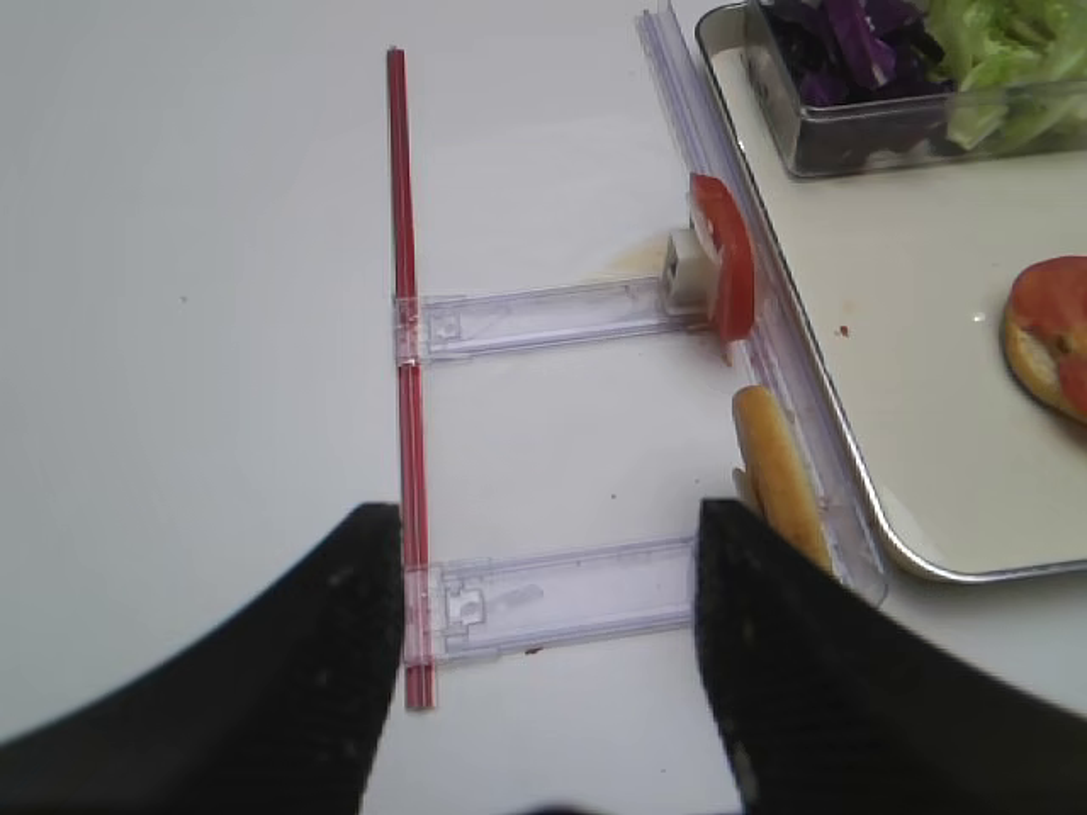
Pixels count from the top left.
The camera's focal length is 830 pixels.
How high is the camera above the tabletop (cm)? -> 33.0cm
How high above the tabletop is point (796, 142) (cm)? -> 2.3cm
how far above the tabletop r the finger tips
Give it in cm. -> 21.4cm
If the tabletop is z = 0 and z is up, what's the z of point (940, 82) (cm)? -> 3.1cm
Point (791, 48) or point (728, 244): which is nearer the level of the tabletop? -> Point (791, 48)
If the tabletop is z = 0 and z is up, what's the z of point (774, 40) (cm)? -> 4.5cm
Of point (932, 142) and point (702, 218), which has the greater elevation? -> Point (702, 218)
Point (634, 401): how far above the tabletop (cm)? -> 0.0cm
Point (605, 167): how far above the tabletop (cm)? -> 0.0cm
